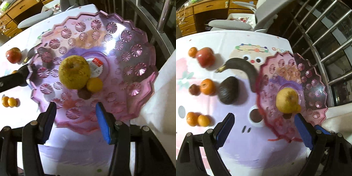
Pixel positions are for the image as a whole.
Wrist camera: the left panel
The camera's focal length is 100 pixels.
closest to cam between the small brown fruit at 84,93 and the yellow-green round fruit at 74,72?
the yellow-green round fruit
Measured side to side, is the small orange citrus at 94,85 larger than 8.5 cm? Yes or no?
no
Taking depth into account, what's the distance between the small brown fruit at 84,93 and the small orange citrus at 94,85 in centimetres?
3.7 cm
